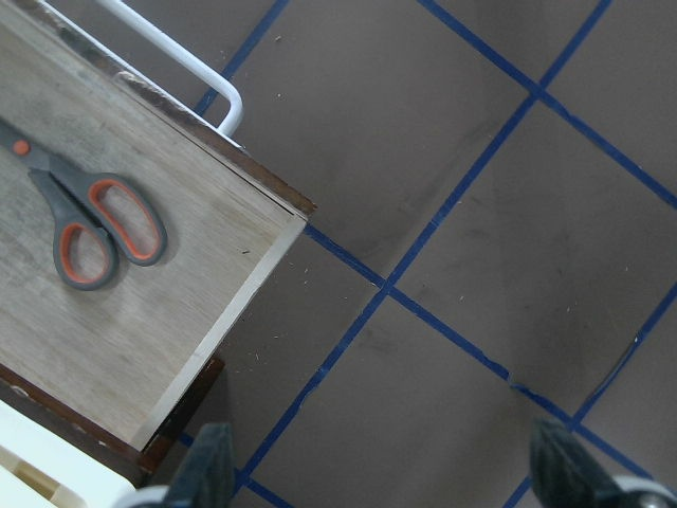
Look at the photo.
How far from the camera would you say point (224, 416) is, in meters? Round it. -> 0.48 m
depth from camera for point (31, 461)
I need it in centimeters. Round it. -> 24 cm
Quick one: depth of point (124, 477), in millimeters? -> 265 mm
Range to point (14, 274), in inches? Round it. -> 13 in
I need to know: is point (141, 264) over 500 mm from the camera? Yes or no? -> No
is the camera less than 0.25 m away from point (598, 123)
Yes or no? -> No
